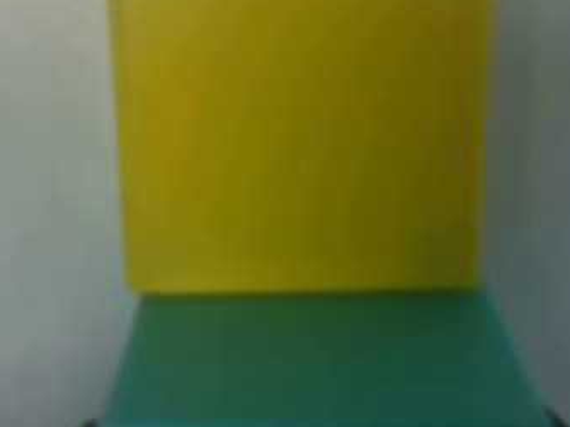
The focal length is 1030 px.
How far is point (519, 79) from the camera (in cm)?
14.6
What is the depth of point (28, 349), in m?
0.153
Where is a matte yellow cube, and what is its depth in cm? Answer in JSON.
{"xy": [300, 60], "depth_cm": 10.8}
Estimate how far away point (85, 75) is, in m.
0.142
